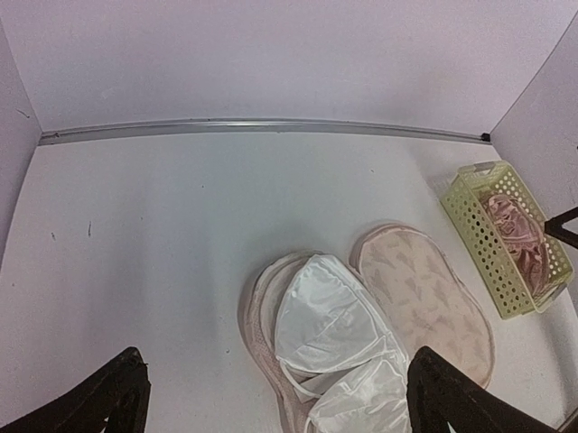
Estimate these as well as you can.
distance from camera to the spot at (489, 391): 352 mm
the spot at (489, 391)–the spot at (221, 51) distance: 704 mm
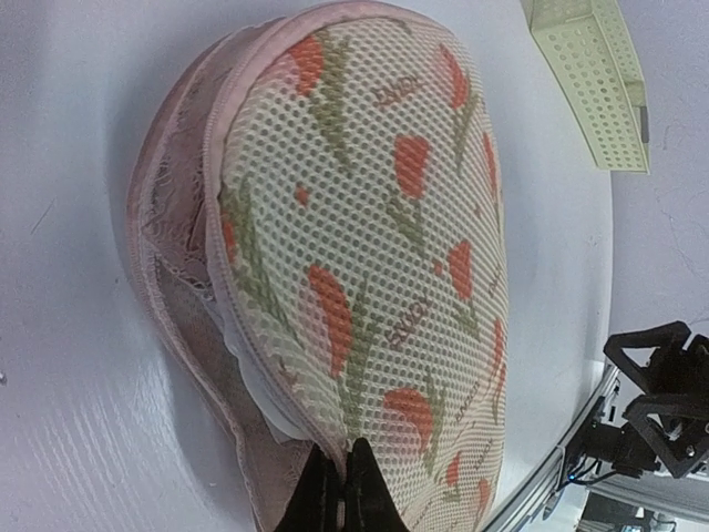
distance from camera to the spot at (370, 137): 106 mm
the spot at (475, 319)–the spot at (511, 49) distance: 294 mm
